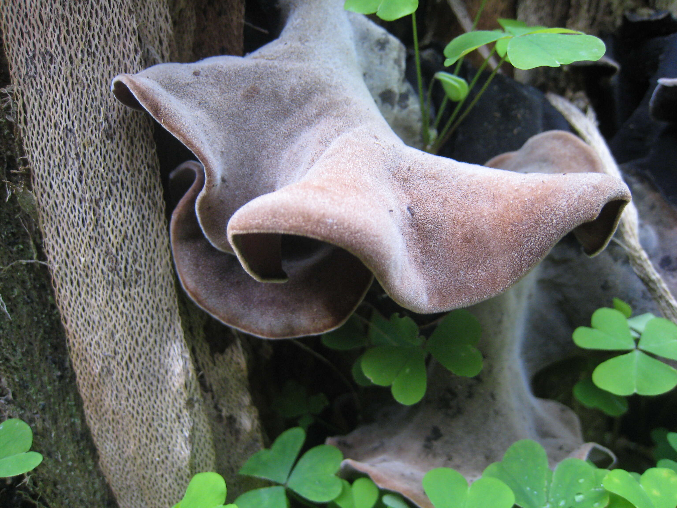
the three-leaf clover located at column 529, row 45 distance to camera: 3.1 inches
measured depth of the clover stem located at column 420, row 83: 3.6 inches
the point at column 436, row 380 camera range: 3.7 inches
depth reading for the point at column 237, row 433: 3.3 inches
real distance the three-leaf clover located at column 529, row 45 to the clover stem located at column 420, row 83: 0.8 inches
